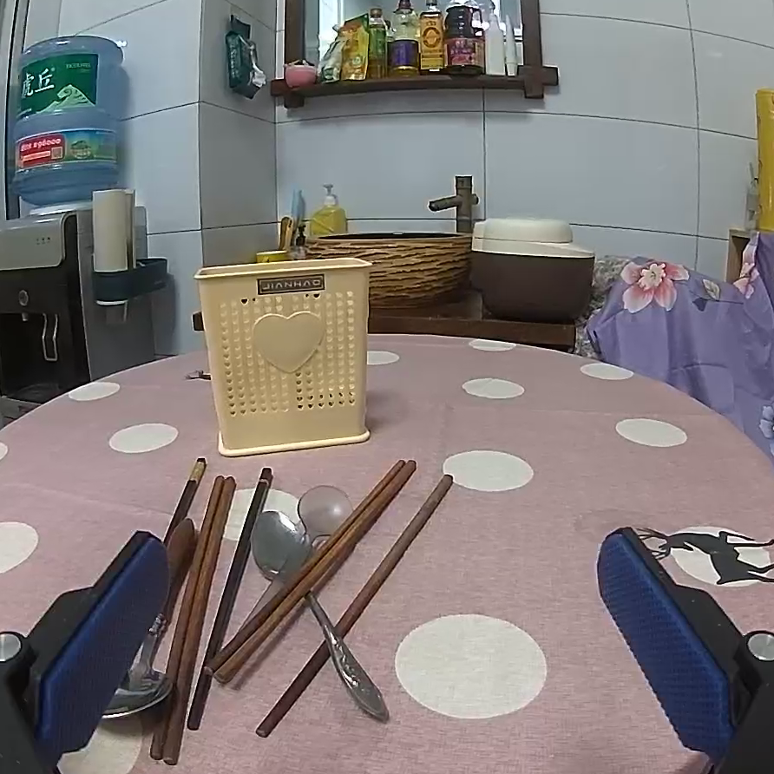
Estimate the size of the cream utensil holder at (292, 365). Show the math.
Real size ~ 16.0 cm
Edges: (282, 262), (297, 449)
Size in pixels = sqrt((297 - 282)**2 + (449 - 262)**2) = 188 px
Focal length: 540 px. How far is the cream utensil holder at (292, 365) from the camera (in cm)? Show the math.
Depth = focal length * real size / size in pixels = 540 * 16.0 / 188 = 46.0 cm
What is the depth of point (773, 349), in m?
0.853
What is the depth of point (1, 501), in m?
0.349
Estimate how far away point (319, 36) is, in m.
1.304
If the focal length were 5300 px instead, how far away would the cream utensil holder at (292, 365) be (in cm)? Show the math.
Depth = focal length * real size / size in pixels = 5300 * 16.0 / 188 = 451.1 cm
